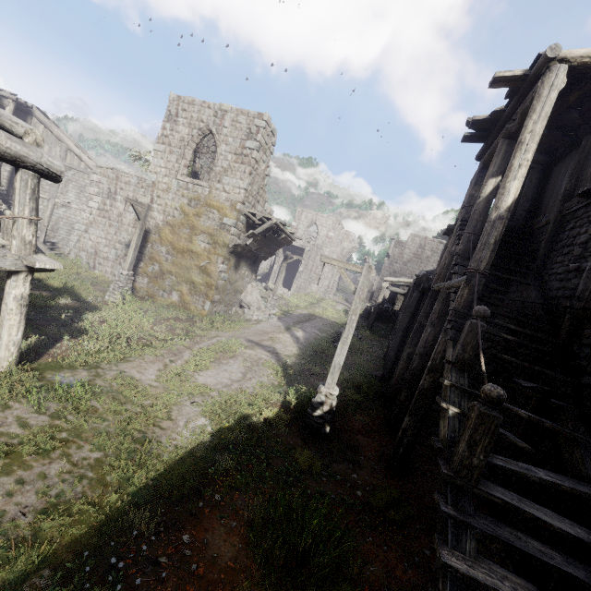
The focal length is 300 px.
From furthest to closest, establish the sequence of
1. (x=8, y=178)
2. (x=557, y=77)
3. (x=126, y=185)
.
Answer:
(x=8, y=178), (x=126, y=185), (x=557, y=77)

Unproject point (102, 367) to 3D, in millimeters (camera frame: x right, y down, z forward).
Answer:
(-5117, 1893, 7816)

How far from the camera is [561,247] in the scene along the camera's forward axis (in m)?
7.93

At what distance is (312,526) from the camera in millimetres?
4258

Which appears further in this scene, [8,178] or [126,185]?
[8,178]

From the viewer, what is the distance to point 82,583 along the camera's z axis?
131 inches

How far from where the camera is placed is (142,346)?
9.51 m

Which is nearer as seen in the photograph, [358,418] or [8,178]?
[358,418]

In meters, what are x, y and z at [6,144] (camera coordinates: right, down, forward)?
(-5.76, -3.01, 5.89)

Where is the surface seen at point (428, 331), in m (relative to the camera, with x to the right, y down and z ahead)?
(4.21, 1.13, 9.40)

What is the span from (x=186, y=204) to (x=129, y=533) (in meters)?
15.3

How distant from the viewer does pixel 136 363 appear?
859 cm

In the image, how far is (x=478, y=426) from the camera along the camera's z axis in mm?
3930

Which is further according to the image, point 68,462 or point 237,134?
point 237,134

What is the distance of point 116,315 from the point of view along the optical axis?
12422mm

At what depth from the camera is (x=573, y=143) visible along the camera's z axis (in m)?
9.09

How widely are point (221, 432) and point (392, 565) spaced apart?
4006 millimetres

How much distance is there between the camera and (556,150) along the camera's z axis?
10469mm

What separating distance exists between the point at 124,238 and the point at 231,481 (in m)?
17.9

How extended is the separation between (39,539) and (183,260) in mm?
14034

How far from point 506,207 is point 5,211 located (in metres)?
11.7

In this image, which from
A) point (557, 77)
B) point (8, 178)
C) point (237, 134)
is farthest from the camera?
point (8, 178)

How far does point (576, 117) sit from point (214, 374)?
13.2 m
